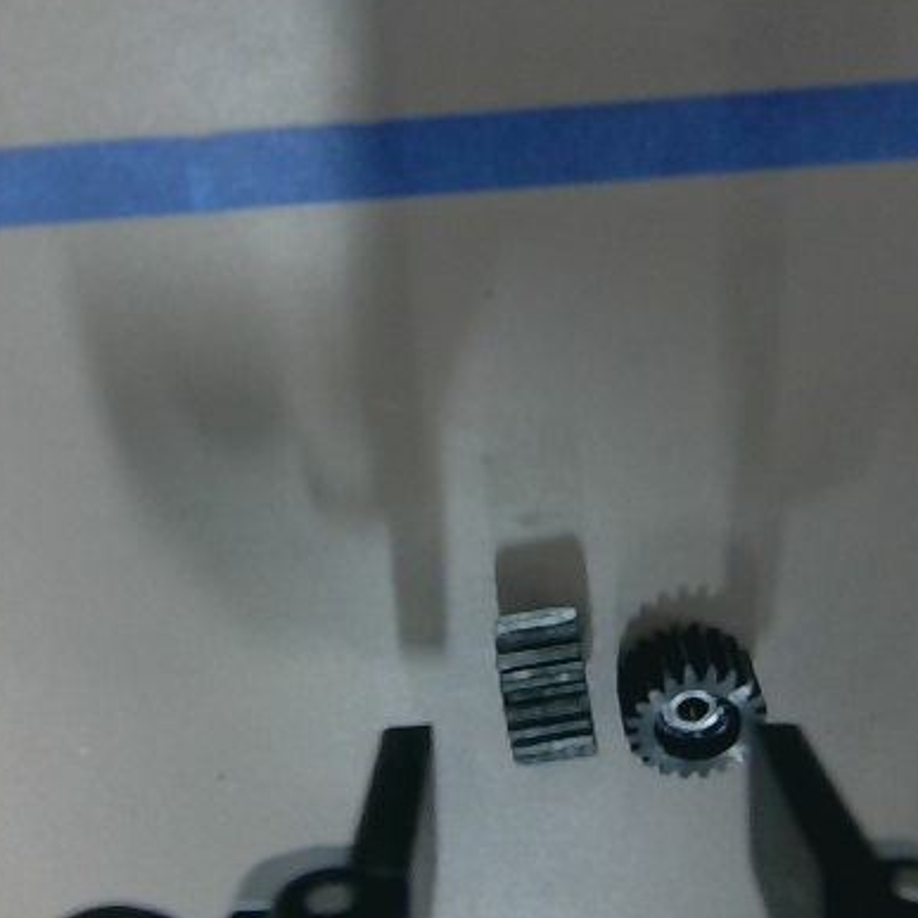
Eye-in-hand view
Give me the width of the gear located at [691, 696], please. (in mm) Answer in a sentence.

Measured across, the gear located at [691, 696] comes to 21 mm.

What's the camera's distance to the gear located at [691, 696]? (in mm) Answer in a sentence.

The camera sees the gear located at [691, 696] at a depth of 170 mm.

